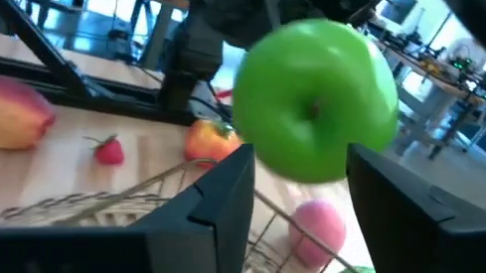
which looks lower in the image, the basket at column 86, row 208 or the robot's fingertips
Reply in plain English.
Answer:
The basket at column 86, row 208 is lower in the image.
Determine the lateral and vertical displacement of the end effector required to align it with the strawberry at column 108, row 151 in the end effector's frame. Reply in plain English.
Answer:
You'd move 22.8cm to the left and 14.1cm down.
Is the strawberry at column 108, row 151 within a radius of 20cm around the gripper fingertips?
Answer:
No.
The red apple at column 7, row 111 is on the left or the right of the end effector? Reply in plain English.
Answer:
I'm going with left.
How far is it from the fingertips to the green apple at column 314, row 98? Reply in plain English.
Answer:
Approximately 3.6cm.
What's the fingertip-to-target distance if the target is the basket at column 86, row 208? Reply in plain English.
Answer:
The gap is 33.5cm.
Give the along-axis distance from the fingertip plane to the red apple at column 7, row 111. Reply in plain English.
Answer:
The red apple at column 7, row 111 is 22.0cm ahead.
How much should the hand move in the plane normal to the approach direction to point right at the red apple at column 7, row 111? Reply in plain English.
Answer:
You'd move 29.6cm to the left and 6.7cm down.
